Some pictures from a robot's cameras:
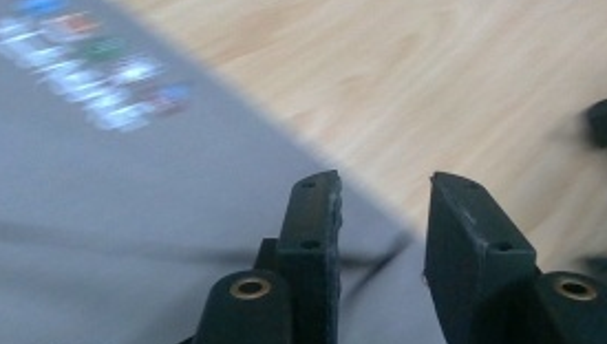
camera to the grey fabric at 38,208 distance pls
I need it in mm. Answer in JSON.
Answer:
{"answer_mm": 196}
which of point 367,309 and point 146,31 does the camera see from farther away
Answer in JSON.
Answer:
{"answer": "point 146,31"}
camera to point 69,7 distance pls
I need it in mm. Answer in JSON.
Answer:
{"answer_mm": 267}
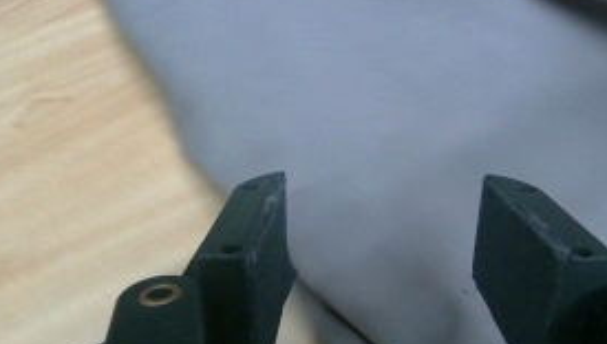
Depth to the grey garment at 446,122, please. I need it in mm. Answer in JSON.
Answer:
{"answer_mm": 159}
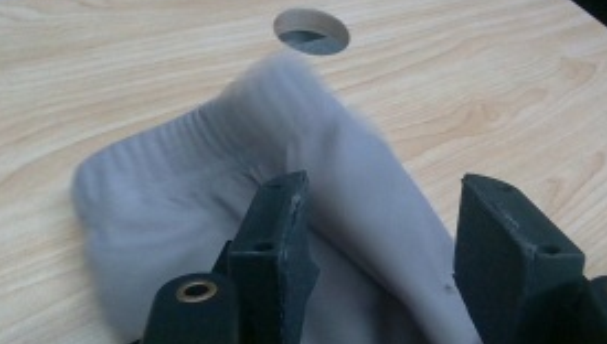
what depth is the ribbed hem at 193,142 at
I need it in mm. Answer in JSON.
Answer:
{"answer_mm": 237}
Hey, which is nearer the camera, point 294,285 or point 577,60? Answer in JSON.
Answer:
{"answer": "point 294,285"}
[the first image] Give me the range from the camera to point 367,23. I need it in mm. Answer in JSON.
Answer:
{"answer_mm": 271}
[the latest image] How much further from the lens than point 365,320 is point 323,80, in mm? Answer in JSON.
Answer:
{"answer_mm": 97}
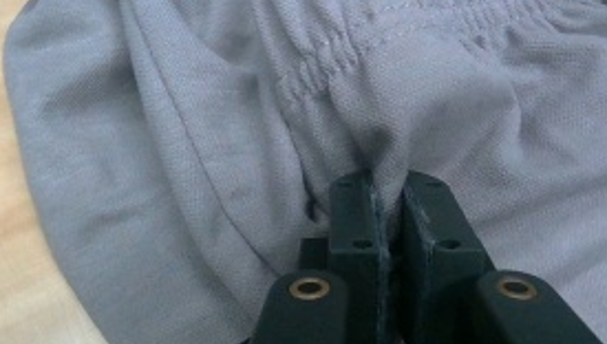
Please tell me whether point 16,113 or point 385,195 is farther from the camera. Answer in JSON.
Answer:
{"answer": "point 16,113"}
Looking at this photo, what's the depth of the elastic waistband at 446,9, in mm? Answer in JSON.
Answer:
{"answer_mm": 128}
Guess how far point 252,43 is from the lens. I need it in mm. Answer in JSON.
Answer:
{"answer_mm": 125}
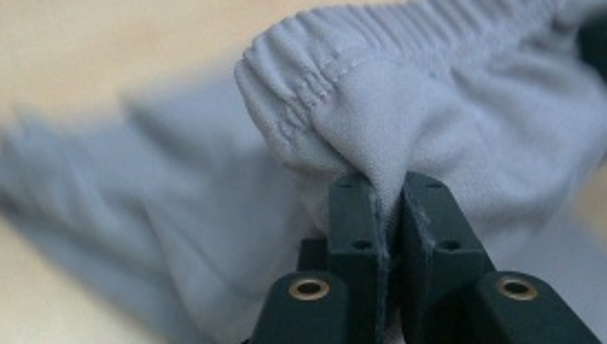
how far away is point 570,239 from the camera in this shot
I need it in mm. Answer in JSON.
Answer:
{"answer_mm": 242}
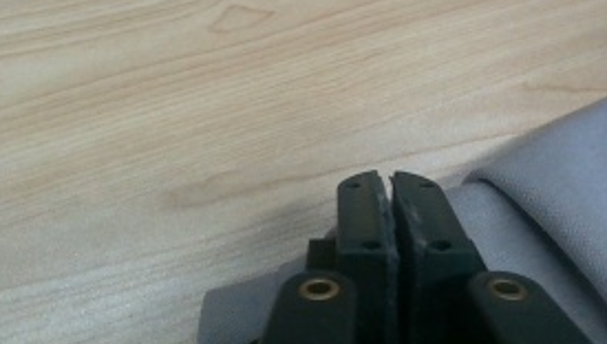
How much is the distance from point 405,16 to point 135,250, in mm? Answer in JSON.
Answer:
{"answer_mm": 117}
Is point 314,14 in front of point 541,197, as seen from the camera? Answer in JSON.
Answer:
{"answer": false}
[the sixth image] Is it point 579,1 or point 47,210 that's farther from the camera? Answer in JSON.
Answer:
{"answer": "point 579,1"}
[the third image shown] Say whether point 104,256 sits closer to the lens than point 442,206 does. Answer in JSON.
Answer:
{"answer": true}
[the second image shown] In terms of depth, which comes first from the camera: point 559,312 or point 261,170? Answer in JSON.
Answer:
{"answer": "point 559,312"}
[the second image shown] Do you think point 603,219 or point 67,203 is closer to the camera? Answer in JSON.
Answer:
{"answer": "point 603,219"}
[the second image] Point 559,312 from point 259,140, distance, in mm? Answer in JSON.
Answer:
{"answer_mm": 115}
